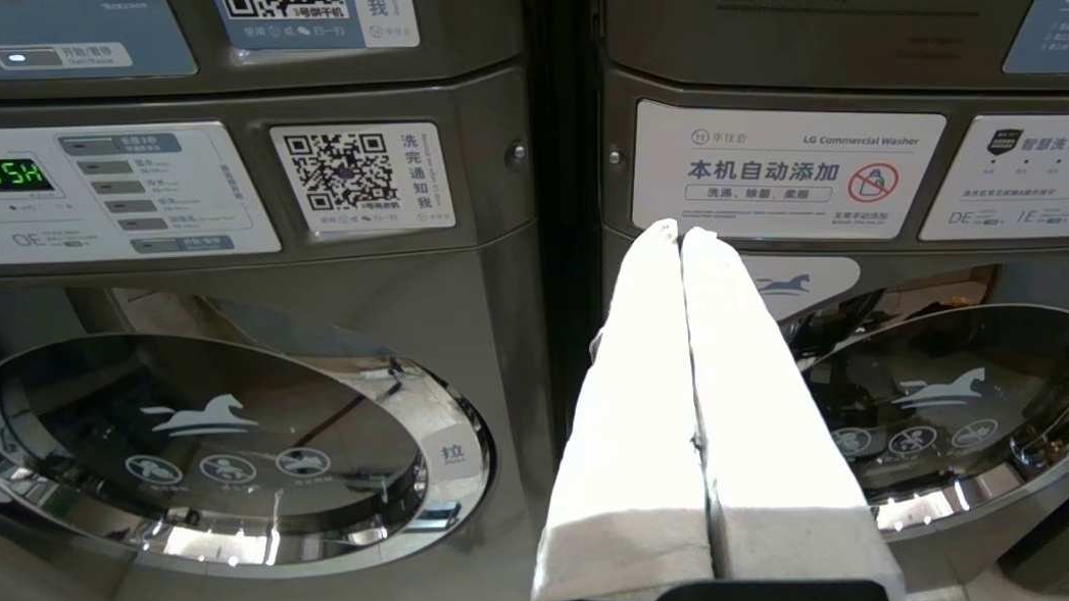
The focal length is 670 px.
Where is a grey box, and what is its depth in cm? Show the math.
Position in the image: (93, 166)
Edge pixels: (80, 168), (130, 166)
Span in the image = sqrt((130 - 80)^2 + (168 - 166)^2) = 50 px
Actual span: about 2.9 cm
Depth = focal length * actual span / span in the image = 670 * 2.9 / 50 = 38.9 cm
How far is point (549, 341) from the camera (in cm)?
62.7
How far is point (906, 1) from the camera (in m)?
0.351
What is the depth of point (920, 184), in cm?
44.5
